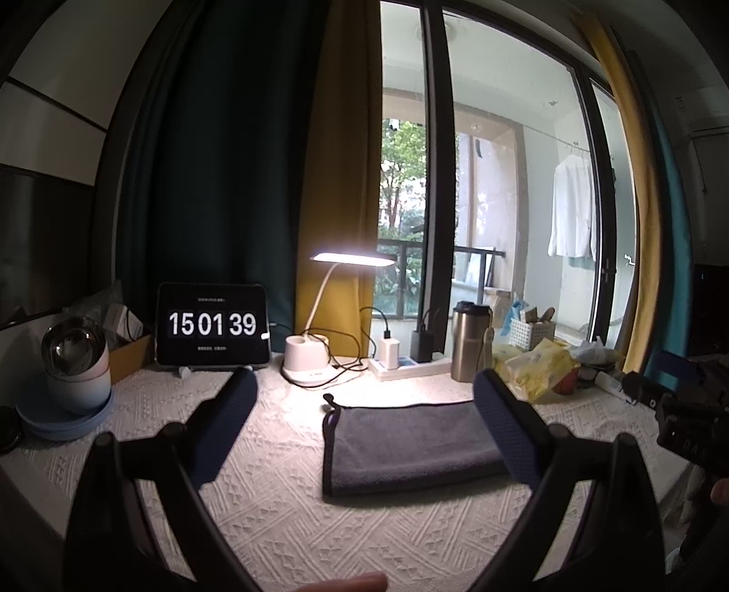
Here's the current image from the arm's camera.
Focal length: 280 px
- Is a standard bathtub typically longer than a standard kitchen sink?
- Yes, a standard bathtub is typically longer than a standard kitchen sink.
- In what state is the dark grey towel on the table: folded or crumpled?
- Folded
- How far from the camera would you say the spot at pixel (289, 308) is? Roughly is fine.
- roughly 62 centimeters
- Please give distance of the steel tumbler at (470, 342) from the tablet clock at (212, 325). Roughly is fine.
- roughly 53 centimeters
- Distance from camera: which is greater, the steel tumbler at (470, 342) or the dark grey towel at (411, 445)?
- the steel tumbler
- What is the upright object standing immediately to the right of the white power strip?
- A steel tumbler
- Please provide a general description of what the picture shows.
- The picture shows a table with a pale textured cloth in front of a curtained window, holding a desk lamp, a tablet displaying the time, a grey towel, stacked bowls and various other items.
